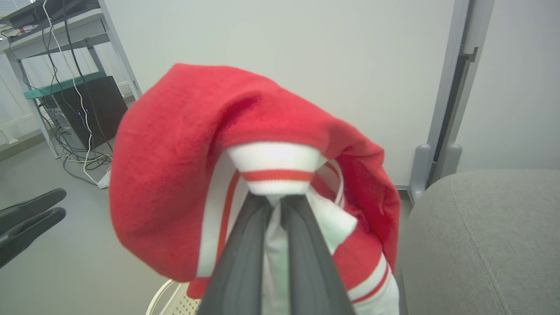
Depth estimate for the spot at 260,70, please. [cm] That's 63.0 cm.
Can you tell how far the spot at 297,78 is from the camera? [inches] I'd say 24.3 in.
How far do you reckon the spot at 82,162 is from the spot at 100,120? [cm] About 40.8 cm apart.
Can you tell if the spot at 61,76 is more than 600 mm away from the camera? Yes
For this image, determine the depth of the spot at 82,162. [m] 1.414 m.
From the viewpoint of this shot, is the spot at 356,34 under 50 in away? Yes
